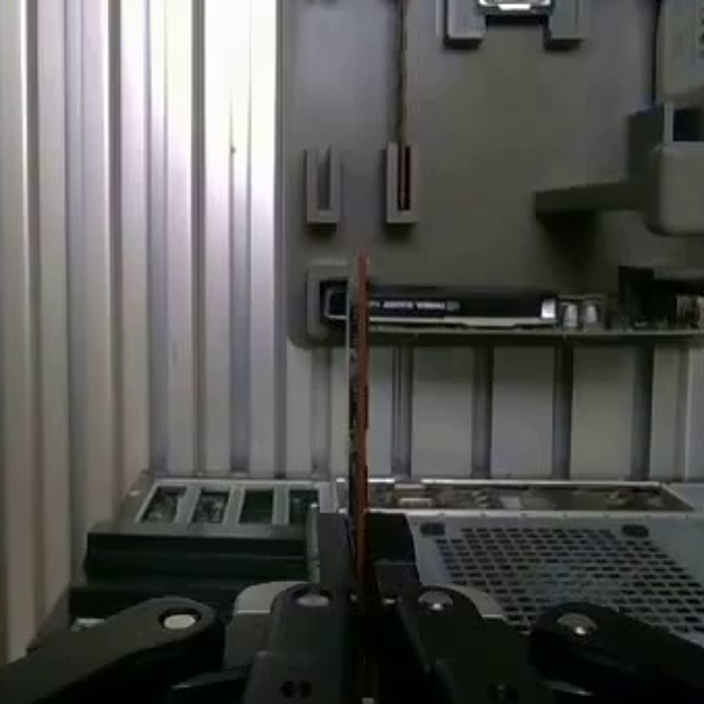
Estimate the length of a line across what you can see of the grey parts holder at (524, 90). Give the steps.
Actual size ≈ 17.5 cm
Edges: (281, 119), (650, 58)
Size in pixels = sqrt((650 - 281)^2 + (119 - 58)^2) = 374 px
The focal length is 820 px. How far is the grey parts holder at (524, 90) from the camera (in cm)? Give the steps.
Distance = focal length * actual size / size in pixels = 820 * 17.5 / 374 = 38.4 cm
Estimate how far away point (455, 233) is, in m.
0.386
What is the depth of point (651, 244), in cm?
38.8
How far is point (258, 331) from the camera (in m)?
0.397
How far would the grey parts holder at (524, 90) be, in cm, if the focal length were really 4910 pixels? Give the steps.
Distance = focal length * actual size / size in pixels = 4910 * 17.5 / 374 = 229.7 cm
